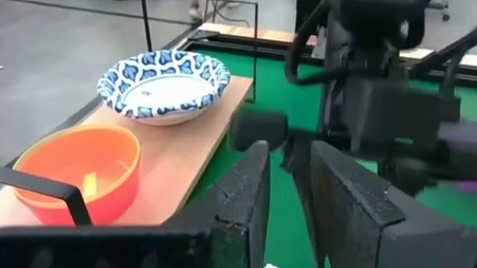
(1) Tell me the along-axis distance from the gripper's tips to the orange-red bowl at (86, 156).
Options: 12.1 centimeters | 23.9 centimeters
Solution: 23.9 centimeters
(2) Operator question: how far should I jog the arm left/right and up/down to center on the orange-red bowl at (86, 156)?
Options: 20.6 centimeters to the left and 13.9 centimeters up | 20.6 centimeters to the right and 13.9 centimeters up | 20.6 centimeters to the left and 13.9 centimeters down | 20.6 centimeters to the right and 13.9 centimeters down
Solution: 20.6 centimeters to the left and 13.9 centimeters down
